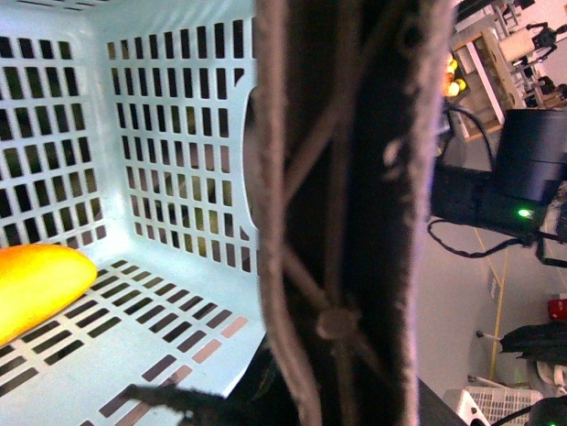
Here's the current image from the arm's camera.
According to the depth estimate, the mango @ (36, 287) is 24.7 centimeters from the camera.
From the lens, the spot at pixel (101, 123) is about 31.5 centimeters away.
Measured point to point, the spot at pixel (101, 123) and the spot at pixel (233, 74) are 13.8 centimeters apart.
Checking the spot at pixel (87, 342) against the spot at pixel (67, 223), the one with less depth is the spot at pixel (87, 342).
